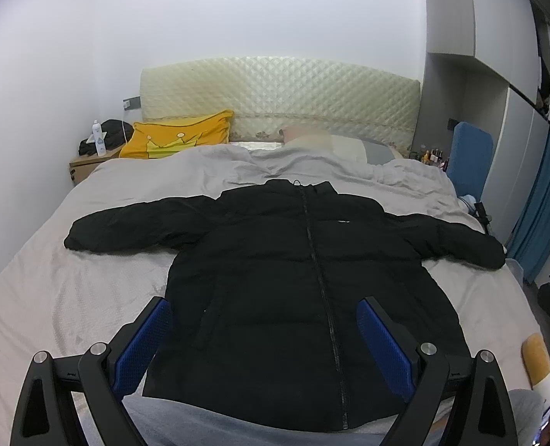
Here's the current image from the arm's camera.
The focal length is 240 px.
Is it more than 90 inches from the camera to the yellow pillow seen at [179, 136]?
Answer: nope
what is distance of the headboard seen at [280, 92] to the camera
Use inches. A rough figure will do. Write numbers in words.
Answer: forty-seven inches
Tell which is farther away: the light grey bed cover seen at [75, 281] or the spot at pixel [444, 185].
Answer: the spot at pixel [444, 185]
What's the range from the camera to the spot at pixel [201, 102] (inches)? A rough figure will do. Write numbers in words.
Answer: forty-eight inches
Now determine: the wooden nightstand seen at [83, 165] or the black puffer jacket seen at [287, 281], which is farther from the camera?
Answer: the wooden nightstand
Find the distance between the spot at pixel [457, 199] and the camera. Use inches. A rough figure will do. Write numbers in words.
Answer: thirty-eight inches
